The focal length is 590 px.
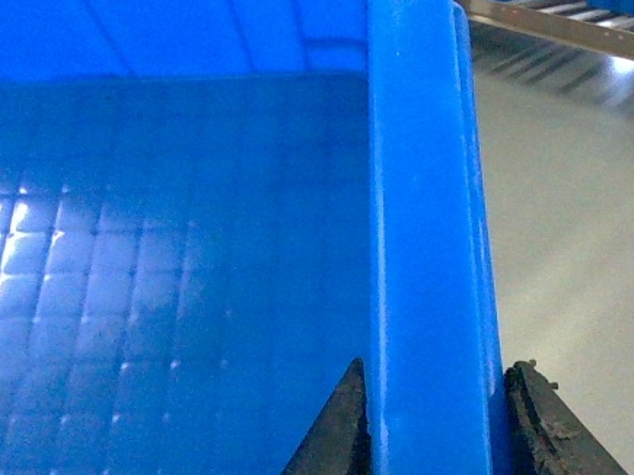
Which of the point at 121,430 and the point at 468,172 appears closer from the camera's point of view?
the point at 468,172

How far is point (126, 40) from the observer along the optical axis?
287 mm

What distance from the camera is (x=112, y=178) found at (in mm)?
291

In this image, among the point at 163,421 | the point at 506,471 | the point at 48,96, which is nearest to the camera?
the point at 506,471

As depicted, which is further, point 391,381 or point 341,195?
point 341,195

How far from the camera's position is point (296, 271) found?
25.7 cm

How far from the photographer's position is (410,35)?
10.0cm

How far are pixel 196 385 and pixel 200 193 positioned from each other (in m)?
0.089

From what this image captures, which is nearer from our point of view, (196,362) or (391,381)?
(391,381)

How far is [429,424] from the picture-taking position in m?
0.077

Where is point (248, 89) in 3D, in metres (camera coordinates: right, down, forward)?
(-0.033, -0.074, 0.297)

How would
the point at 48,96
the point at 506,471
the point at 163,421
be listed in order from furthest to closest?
the point at 48,96 > the point at 163,421 > the point at 506,471

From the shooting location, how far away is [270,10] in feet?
0.840

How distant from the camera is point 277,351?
24.3cm

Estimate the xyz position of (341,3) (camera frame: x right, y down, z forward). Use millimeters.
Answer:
(11, -98, 245)

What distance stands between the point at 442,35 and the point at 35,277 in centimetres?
23.5

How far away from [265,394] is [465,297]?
0.546 ft

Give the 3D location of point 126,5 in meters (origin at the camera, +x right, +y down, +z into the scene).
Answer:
(-0.083, -0.102, 0.265)

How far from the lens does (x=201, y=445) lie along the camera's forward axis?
23.0 cm

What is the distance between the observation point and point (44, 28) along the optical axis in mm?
286

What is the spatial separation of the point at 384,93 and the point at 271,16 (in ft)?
0.599

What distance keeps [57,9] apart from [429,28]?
0.229m
